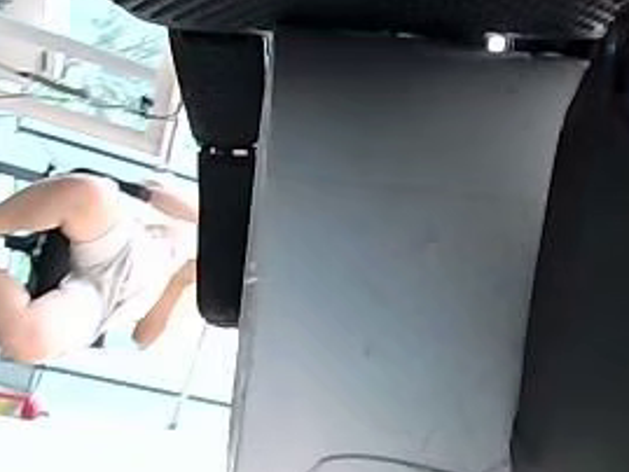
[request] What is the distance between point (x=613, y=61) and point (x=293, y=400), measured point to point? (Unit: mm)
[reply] 50
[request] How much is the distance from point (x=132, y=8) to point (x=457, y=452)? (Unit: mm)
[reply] 63
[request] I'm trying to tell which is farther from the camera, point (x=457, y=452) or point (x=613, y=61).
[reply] point (x=457, y=452)
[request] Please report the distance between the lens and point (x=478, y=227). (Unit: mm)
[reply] 76
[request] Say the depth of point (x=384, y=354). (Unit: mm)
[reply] 78
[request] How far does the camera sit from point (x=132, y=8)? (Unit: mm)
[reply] 82
